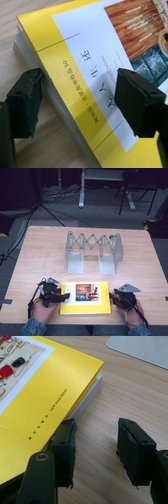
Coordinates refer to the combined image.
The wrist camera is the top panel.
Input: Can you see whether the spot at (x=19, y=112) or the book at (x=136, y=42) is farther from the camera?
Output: The book at (x=136, y=42).
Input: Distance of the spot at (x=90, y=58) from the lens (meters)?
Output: Roughly 0.106 meters.
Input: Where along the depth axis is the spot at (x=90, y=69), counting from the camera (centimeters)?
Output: Roughly 10.4 centimeters.
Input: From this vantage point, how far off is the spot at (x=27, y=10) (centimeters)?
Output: Roughly 12.8 centimeters.
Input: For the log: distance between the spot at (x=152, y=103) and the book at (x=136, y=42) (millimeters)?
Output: Roughly 77 millimeters.
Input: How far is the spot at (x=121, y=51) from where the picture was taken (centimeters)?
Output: Roughly 12.3 centimeters.
